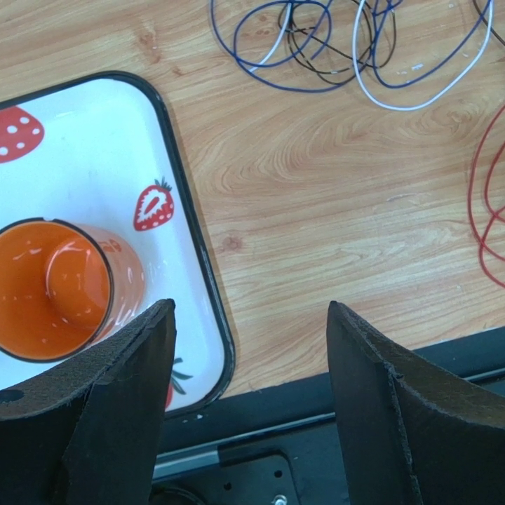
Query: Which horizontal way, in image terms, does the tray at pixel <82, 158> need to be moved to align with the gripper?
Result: right
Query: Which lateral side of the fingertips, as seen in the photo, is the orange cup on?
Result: left
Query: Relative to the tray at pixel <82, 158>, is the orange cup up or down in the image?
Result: down
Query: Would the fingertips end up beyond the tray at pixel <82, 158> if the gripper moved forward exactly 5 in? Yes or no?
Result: no
